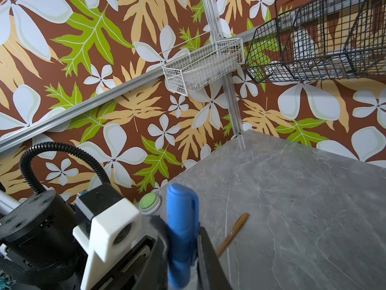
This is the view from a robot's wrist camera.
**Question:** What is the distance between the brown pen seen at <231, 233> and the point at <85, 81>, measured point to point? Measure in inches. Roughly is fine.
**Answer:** 25 inches

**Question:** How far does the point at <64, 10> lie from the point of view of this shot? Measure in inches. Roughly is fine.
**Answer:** 18 inches

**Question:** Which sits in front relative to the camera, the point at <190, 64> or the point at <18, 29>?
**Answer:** The point at <18, 29>

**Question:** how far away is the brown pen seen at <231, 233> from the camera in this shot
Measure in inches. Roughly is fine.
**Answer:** 17 inches

